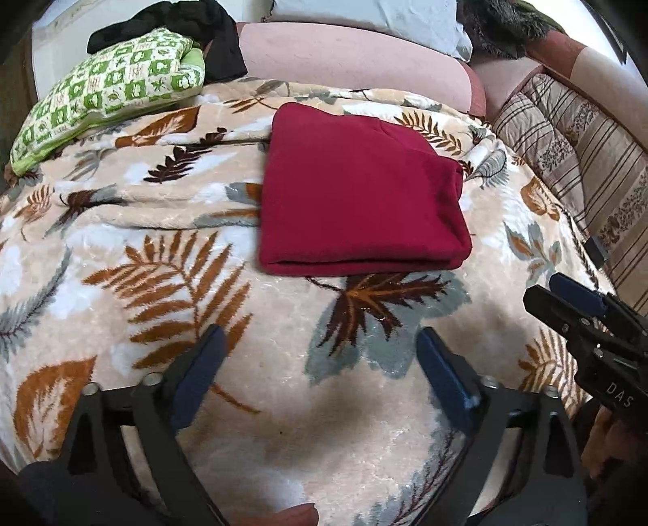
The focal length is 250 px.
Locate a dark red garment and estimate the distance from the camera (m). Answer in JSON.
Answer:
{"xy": [361, 194], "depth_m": 0.194}

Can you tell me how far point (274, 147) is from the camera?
235 millimetres

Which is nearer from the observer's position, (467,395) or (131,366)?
(467,395)

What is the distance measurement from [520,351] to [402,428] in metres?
0.137

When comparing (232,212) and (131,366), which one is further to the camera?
(232,212)

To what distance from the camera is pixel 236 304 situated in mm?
169

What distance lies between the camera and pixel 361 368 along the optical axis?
15.2cm

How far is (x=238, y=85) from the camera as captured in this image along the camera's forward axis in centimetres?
41.4

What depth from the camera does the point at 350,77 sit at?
451mm

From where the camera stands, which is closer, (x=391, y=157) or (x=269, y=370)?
(x=269, y=370)

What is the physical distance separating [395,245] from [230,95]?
49.1 centimetres

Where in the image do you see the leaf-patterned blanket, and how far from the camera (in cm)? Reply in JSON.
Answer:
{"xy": [162, 251], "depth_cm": 18.5}

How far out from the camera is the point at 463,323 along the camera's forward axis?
0.592ft

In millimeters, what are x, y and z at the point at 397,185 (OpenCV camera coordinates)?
(65, -68, 199)

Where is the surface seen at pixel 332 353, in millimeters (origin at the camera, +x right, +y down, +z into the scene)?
(8, 58, 157)

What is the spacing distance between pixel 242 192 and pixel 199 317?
0.422 ft

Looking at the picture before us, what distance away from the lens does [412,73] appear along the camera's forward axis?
1.512ft

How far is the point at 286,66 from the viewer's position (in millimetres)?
418

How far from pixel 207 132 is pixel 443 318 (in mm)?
390
